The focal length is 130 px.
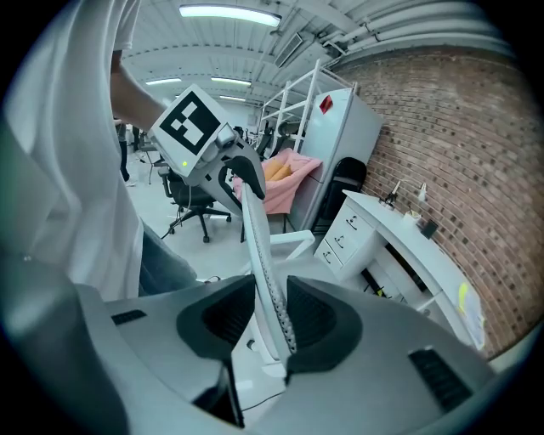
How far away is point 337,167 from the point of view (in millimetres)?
1030

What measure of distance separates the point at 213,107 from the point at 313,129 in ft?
4.480

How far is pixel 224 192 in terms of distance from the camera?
18.3 cm

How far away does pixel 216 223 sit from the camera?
4.524 feet

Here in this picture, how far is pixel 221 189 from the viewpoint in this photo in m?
0.179

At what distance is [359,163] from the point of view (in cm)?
104.5

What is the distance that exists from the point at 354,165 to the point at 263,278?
1.322 m

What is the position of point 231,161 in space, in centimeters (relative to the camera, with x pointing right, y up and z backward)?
(-6.6, 8.3, -19.0)

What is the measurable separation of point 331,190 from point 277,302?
119.6 cm

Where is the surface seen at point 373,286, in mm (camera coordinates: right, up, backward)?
(1012, -743, -994)

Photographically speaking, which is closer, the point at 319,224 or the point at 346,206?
the point at 346,206

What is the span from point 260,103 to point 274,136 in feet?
11.154

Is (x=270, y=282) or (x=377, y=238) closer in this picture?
(x=270, y=282)

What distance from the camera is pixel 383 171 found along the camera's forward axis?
3.345 feet

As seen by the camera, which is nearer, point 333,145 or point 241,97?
point 333,145

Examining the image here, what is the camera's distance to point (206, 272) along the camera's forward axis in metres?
0.896

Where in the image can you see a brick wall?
(476,127)

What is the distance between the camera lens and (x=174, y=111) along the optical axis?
96 mm
